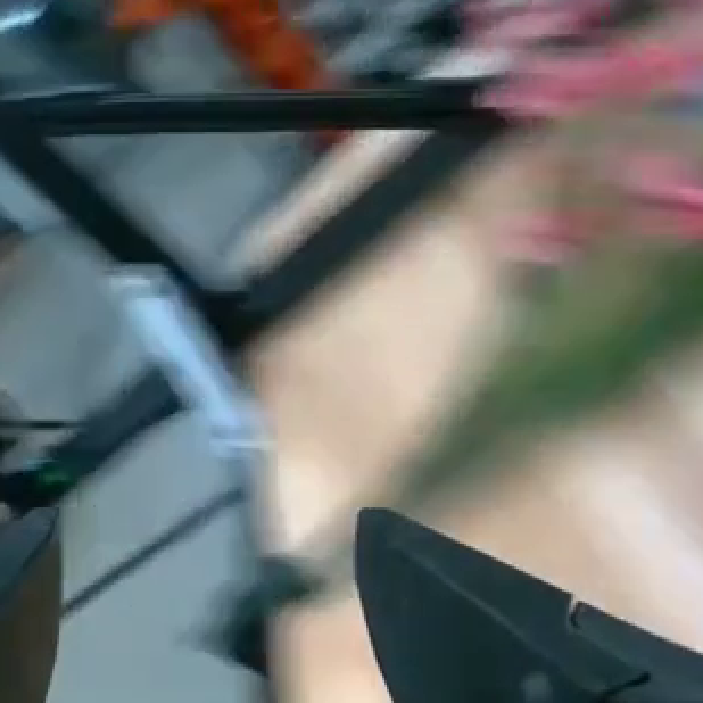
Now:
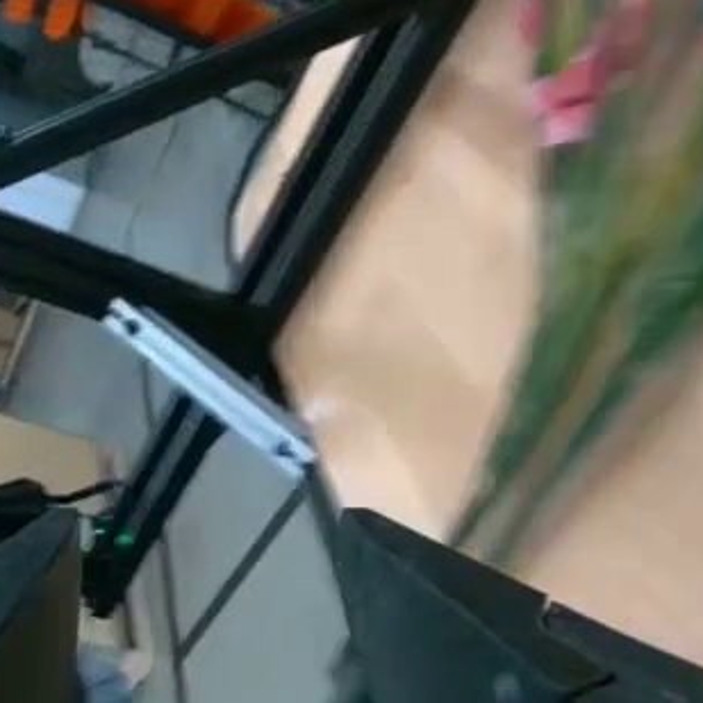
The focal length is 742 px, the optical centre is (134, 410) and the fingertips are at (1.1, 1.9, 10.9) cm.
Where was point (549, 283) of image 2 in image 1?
[496, 362]
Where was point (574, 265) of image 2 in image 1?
[519, 352]
